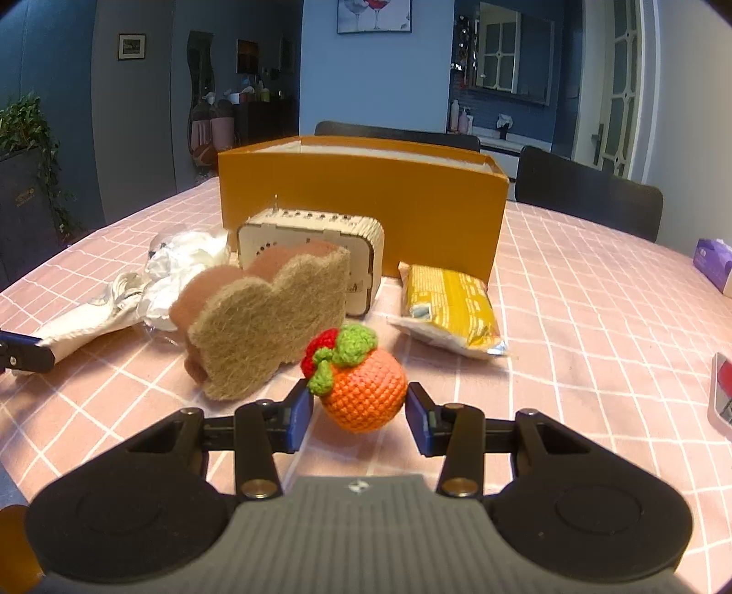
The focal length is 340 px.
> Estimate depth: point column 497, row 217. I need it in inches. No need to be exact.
11 inches
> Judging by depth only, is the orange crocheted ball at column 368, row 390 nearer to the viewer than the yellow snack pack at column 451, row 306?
yes
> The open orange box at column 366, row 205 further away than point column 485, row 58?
no
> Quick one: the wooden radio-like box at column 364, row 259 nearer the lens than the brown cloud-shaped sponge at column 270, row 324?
no
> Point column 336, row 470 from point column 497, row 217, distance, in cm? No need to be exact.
24 centimeters
